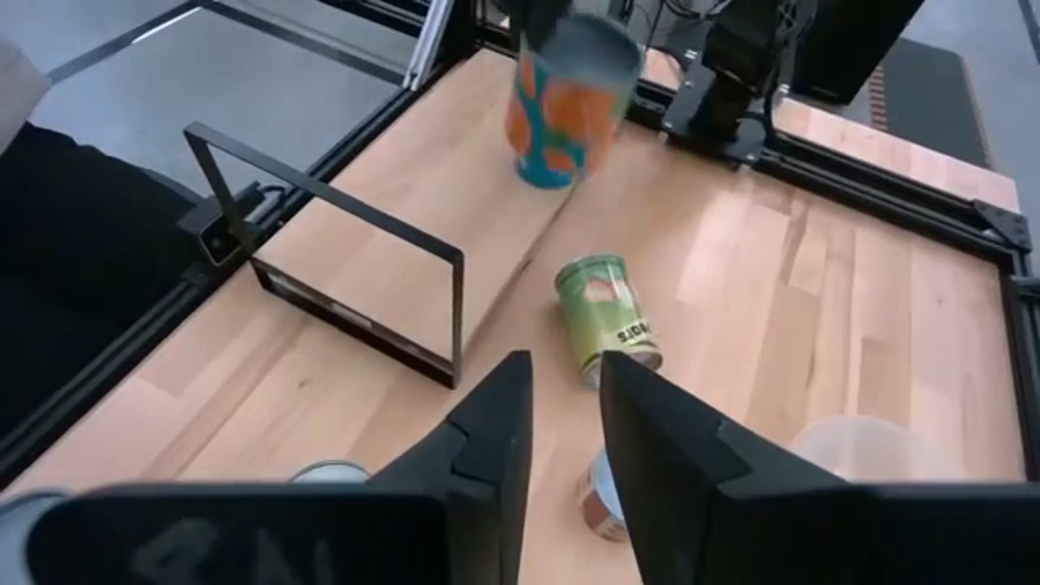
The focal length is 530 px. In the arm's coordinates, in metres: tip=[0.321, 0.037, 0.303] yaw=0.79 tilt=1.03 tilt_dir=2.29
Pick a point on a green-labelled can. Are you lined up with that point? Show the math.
Green-labelled can: at (605, 317)
Where the gripper would land, going straight down: below the image
Offset right in the image: about 0.089 m
Offset up in the image: about 0.193 m
Image right, in the arm's axes = (cos(yaw), sin(yaw)) = (cos(0.79), sin(0.79)) = (0.704, 0.710)
Image up, in the arm's axes = (-sin(yaw), cos(yaw)) = (-0.710, 0.704)
Move = offset right * image right + offset up * image up = 0.089 * (0.704, 0.710) + 0.193 * (-0.710, 0.704) = (-0.074, 0.199) m
Target = tip + move = (0.321, 0.037) + (-0.074, 0.199) = (0.247, 0.236) m
Distance to move = sqrt((-0.074)^2 + 0.199^2) = 0.212 m
Lined up (within 0.02 m)? 0.212 >= 0.02, so no
